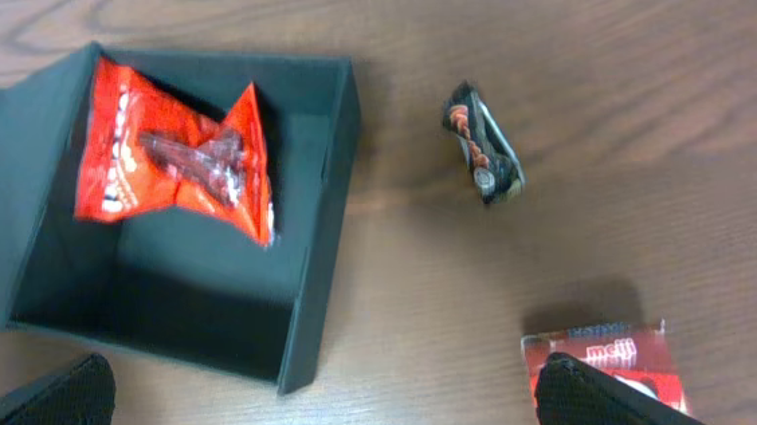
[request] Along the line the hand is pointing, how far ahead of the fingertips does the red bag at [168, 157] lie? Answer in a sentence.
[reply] The fingertips would draw level with the red bag at [168, 157] after a forward move of 21.7 centimetres.
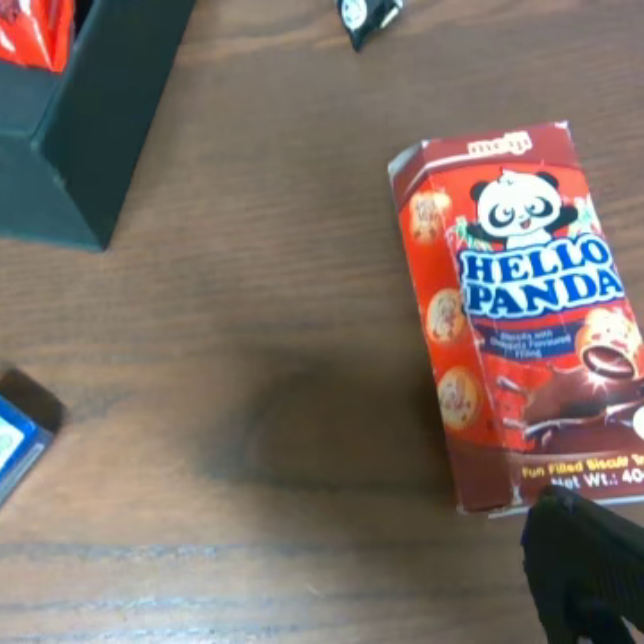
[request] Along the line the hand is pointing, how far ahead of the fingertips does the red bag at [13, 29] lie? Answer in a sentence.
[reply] The fingertips would draw level with the red bag at [13, 29] after a forward move of 26.3 centimetres.
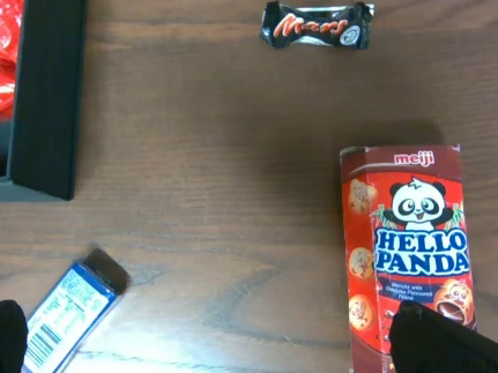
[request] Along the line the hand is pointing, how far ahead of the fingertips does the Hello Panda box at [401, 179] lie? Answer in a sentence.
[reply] The fingertips would draw level with the Hello Panda box at [401, 179] after a forward move of 14.1 centimetres.
